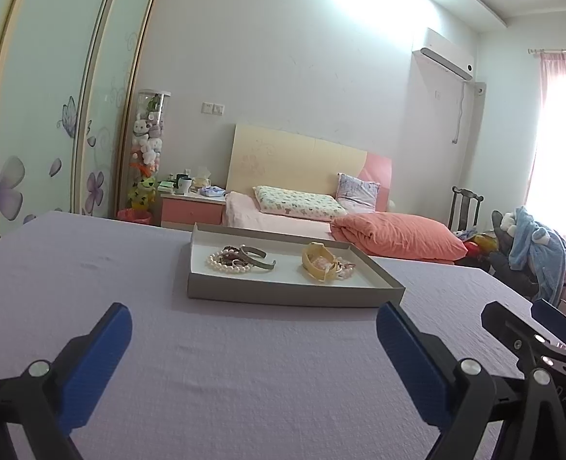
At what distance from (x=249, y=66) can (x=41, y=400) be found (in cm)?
252.0

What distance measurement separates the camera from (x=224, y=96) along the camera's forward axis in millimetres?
2179

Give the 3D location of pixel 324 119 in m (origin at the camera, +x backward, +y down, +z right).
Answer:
(-2.439, -0.951, 0.369)

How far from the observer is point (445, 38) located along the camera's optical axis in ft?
7.480

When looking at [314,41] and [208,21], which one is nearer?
[208,21]

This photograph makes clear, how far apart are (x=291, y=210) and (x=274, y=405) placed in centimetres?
184.7

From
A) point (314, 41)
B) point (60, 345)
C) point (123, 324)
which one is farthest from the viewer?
point (314, 41)

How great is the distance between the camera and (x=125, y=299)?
308 millimetres

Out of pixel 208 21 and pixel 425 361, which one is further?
pixel 208 21

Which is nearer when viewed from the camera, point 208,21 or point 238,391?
point 238,391

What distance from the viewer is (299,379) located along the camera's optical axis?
0.854 feet

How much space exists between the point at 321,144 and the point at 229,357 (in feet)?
7.737

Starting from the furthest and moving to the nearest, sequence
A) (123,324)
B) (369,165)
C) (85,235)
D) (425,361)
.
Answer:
(369,165) > (85,235) > (123,324) > (425,361)

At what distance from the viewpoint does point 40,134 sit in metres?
0.860

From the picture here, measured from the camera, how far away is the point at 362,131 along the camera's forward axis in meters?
2.560

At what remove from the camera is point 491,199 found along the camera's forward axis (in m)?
2.553

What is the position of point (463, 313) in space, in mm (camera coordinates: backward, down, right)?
(-466, 154, 340)

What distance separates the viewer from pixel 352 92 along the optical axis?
7.963ft

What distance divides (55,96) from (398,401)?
146.9 cm

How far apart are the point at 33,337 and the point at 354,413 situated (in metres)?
0.310

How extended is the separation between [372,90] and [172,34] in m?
1.828

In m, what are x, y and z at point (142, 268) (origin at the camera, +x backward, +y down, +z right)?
(-0.390, 0.057, -0.200)

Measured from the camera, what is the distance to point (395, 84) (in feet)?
8.194
